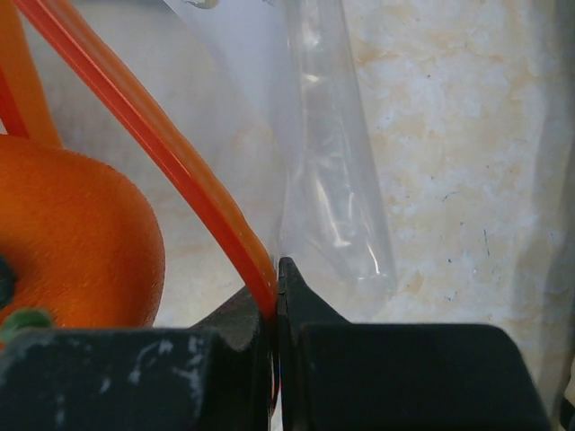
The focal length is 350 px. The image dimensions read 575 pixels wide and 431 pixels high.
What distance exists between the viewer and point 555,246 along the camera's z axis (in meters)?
0.32

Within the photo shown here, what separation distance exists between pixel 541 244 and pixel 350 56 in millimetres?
245

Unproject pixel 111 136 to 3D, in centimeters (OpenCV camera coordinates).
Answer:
(-14.3, -6.7, 28.5)

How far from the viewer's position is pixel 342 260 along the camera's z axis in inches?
12.02

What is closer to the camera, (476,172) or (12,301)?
(12,301)

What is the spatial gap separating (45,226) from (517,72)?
15.11 inches

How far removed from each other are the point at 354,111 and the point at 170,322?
236mm

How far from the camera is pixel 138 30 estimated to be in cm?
28.7

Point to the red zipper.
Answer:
[136,126]

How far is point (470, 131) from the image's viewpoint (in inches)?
12.41

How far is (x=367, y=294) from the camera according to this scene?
30.7cm

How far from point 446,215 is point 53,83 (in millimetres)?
349

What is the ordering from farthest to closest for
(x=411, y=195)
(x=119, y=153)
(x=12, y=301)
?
(x=411, y=195)
(x=119, y=153)
(x=12, y=301)

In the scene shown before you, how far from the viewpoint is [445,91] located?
31.3 cm

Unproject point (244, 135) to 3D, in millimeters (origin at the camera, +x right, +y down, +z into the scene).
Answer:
(-36, -70, 296)

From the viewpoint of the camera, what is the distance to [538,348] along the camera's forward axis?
0.32 m

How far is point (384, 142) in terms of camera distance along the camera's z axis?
307mm
